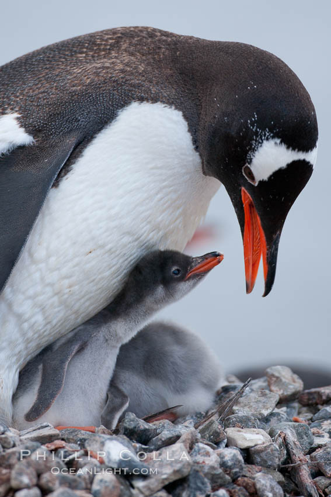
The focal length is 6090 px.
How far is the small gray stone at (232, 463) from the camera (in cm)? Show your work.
Opposite edges: (226, 447), (234, 479)
Physical span ≈ 2.3 cm
Span in pixels = √((234 − 226)² + (479 − 447)²) = 33 px
Depth = focal length × physical span / span in pixels = 6090 × 2.3 / 33 = 424.5 cm
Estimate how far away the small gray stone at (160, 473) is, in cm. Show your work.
Opposite edges: (133, 492), (190, 458)
Physical span ≈ 4.6 cm
Span in pixels = √((190 − 133)² + (492 − 458)²) = 66 px
Depth = focal length × physical span / span in pixels = 6090 × 4.6 / 66 = 424.5 cm
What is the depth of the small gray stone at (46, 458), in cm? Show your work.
Opposite edges: (40, 446), (58, 473)
Physical span ≈ 2.2 cm
Span in pixels = √((58 − 40)² + (473 − 446)²) = 32 px
Depth = focal length × physical span / span in pixels = 6090 × 2.2 / 32 = 418.7 cm
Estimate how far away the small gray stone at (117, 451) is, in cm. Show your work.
Opposite edges: (85, 447), (148, 466)
Physical span ≈ 4.6 cm
Span in pixels = √((148 − 85)² + (466 − 447)²) = 66 px
Depth = focal length × physical span / span in pixels = 6090 × 4.6 / 66 = 424.5 cm
